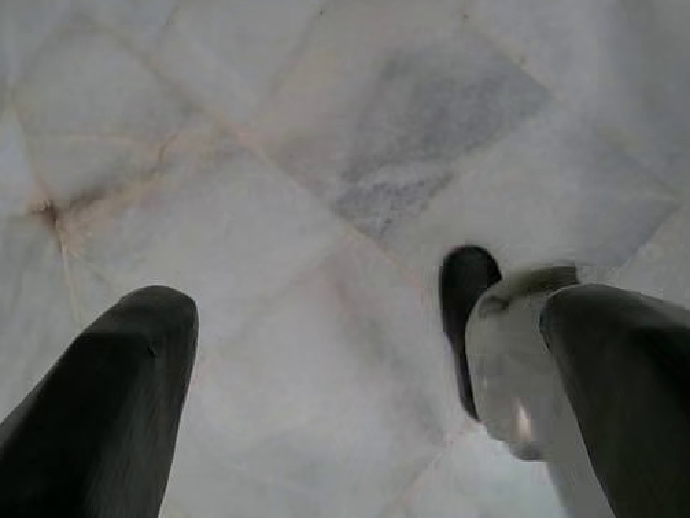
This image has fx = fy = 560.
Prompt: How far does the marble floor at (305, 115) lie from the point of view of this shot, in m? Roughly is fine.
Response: around 0.62 m

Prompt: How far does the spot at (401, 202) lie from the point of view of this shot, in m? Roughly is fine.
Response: around 0.62 m

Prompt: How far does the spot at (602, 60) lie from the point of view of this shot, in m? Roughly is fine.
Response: around 0.58 m

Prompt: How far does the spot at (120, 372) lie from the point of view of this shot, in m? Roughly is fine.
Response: around 0.07 m

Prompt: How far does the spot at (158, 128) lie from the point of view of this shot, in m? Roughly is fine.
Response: around 0.64 m

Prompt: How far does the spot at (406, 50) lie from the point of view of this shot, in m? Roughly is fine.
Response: around 0.60 m

